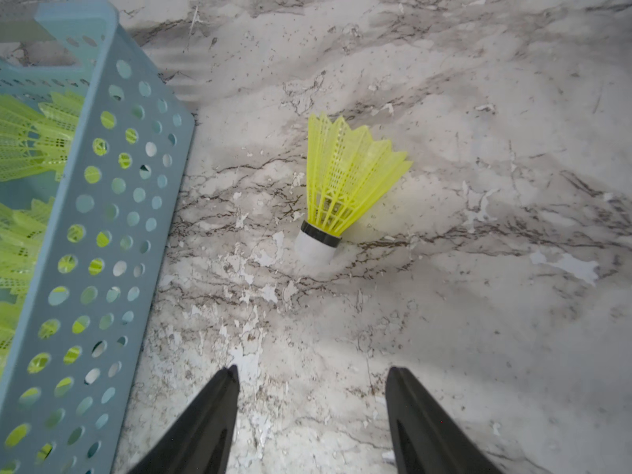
- Taking depth into account, what's the distance between pixel <444, 381> and the marble tabletop at <498, 287> in centimeters?
- approx. 5.9cm
- From the camera's point of view, is the marble tabletop at <498, 287> or the loose shuttlecock at <346, 176> farther away?
- the marble tabletop
- From where this photo was taken, how far away is pixel <400, 44> in centimeters?
- approx. 19.8cm
- How far apart are pixel <560, 301> and pixel <288, 77> in real space, point to point in centimeters?
- approx. 22.4cm
- How far into the scene is pixel <382, 83>, counting from the camera in centimeters?
- approx. 19.4cm
